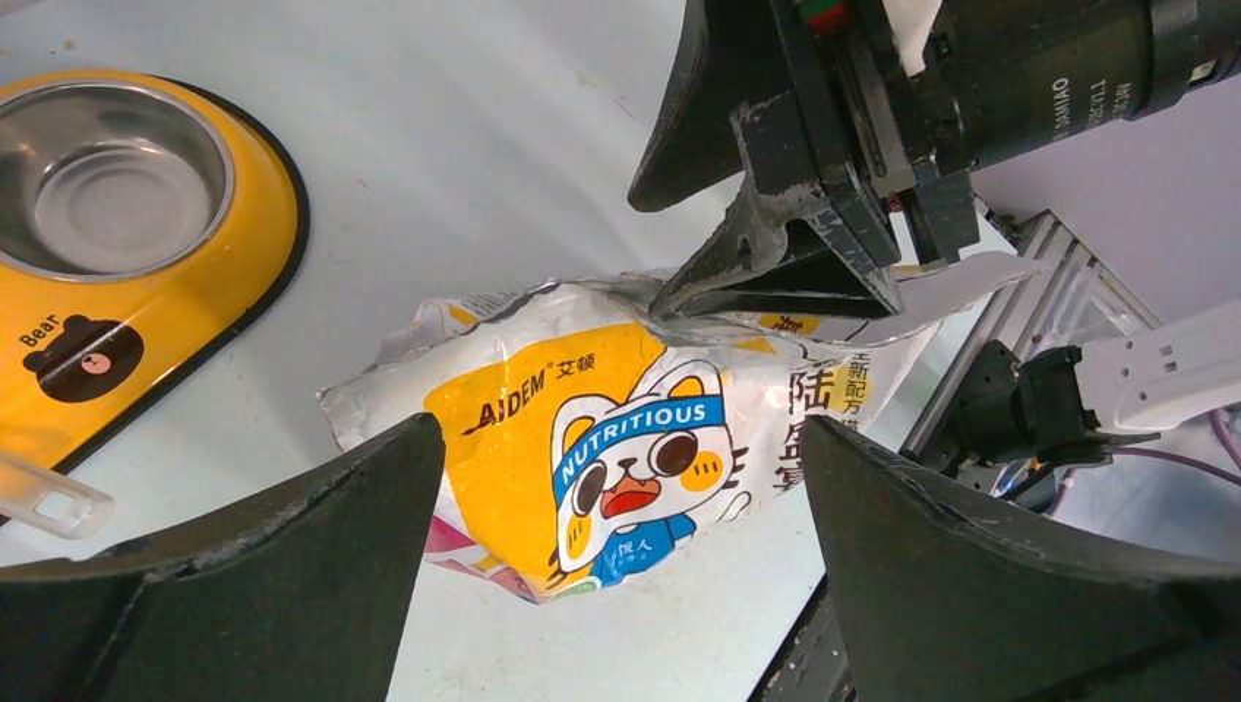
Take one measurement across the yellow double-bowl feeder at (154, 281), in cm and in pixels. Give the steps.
Physical size ~ 21.1 cm
Endpoints: (154, 78), (154, 398)
Size in pixels = 398 - 78 = 320 px
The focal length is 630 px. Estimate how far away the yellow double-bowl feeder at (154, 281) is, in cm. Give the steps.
Distance from the camera = focal length * physical size / size in pixels = 630 * 21.1 / 320 = 41.5 cm
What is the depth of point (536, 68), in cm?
56.1
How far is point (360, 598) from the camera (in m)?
0.10
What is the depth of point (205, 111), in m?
0.42
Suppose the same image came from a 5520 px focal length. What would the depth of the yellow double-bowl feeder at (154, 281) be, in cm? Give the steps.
Distance from the camera = focal length * physical size / size in pixels = 5520 * 21.1 / 320 = 364.0 cm
